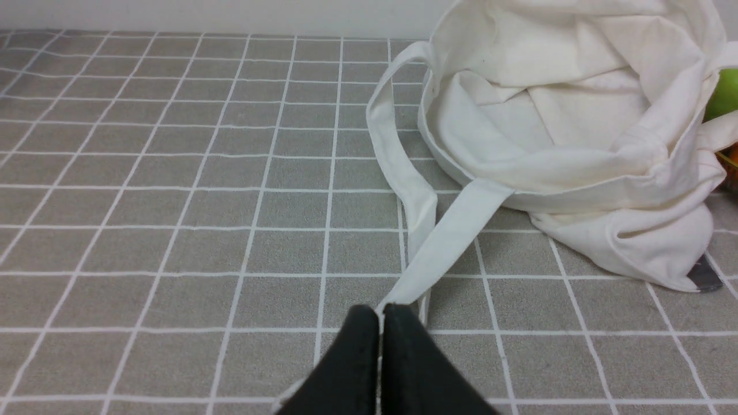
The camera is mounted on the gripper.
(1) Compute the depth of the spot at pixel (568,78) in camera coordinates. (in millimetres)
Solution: About 438 millimetres from the camera.
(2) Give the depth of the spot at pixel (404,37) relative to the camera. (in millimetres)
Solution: I'd say 542 millimetres.
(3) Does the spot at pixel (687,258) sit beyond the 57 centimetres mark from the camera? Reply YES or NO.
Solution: NO
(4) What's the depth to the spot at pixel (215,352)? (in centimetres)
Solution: Its depth is about 26.5 centimetres.
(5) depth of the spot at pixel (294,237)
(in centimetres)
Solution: 32.7 centimetres or so.
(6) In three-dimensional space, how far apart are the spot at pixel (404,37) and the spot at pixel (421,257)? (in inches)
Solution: Roughly 13.1 inches.
